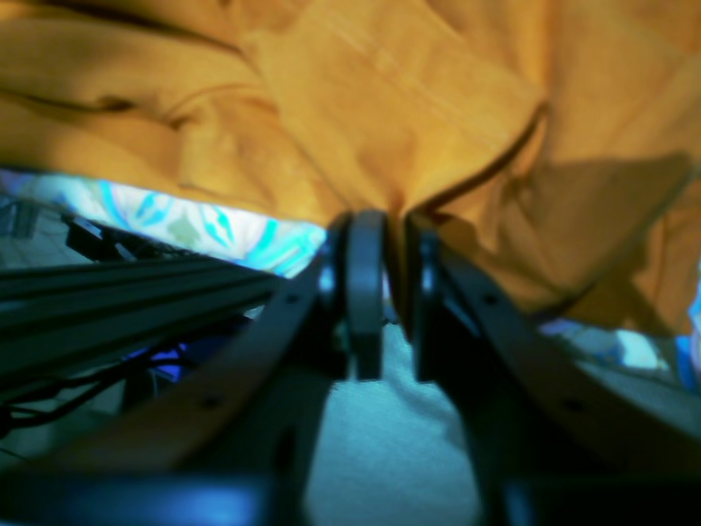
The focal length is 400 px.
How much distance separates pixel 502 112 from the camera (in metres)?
0.13

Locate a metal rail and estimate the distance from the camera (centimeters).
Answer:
(68, 308), 27.9 centimeters

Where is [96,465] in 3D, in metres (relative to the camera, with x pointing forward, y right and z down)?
(0.048, -0.029, 0.023)

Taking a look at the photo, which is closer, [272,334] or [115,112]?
[272,334]

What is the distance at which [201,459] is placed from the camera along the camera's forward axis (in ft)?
0.16

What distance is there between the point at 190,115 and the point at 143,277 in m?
0.24

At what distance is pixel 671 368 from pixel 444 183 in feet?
0.37

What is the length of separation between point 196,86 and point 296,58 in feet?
0.14

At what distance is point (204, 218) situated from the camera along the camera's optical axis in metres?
0.18

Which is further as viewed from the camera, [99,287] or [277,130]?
[99,287]

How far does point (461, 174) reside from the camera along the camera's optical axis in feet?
0.42

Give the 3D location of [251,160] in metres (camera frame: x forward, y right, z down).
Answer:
(0.153, -0.036, -0.038)

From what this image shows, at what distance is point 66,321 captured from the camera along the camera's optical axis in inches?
10.94

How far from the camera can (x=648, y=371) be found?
14.3 centimetres

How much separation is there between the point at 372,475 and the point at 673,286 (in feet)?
3.53

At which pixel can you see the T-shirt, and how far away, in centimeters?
(395, 109), 13.5 centimeters

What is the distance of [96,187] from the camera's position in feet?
0.64

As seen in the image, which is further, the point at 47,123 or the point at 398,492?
the point at 398,492

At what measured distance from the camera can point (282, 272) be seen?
0.18m
